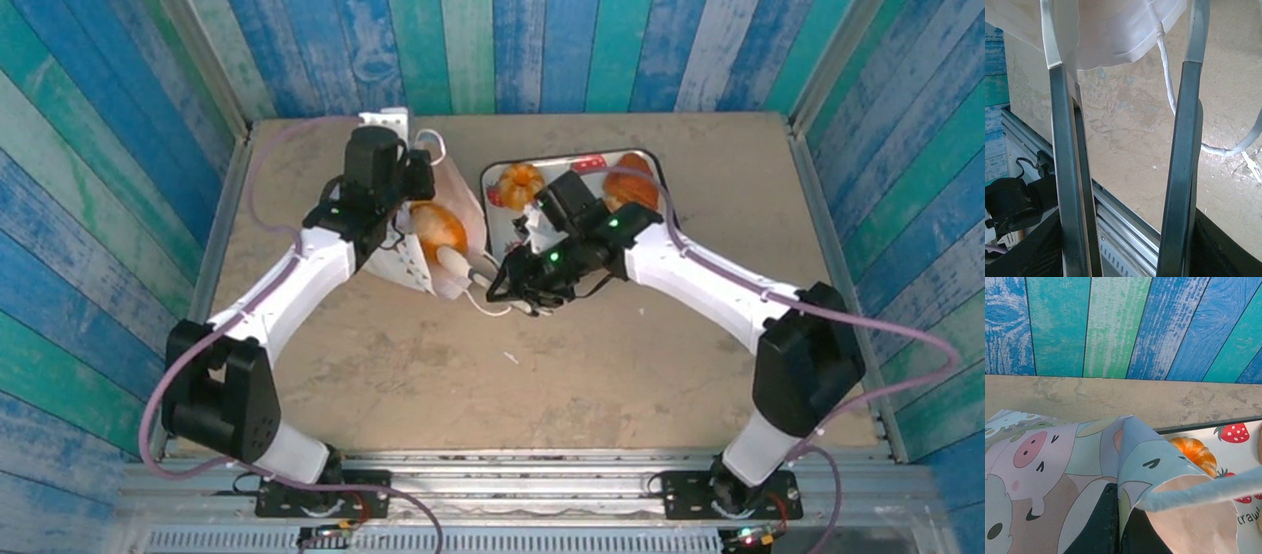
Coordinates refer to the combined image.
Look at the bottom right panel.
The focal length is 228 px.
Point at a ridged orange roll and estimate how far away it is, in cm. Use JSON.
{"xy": [1194, 451], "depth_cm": 34.7}
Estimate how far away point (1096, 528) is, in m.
0.060
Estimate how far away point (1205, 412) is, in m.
0.465
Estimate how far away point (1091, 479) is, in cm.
13.7
